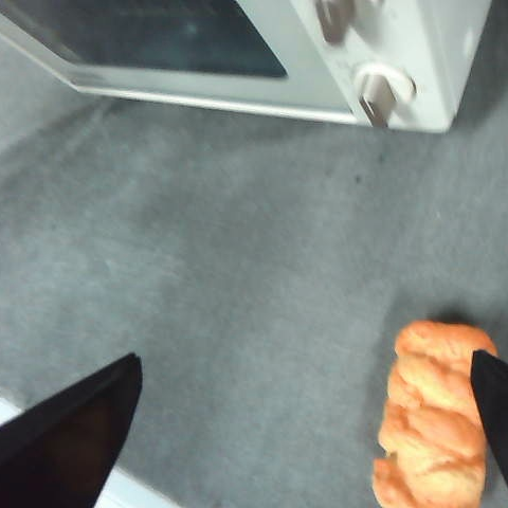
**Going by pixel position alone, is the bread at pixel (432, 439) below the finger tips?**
yes

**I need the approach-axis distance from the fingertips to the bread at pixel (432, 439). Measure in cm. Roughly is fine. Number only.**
9

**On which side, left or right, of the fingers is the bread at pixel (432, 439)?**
right

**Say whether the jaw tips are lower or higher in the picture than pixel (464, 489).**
higher

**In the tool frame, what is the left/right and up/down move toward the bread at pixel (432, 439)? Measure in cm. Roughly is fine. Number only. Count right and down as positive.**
6, 11

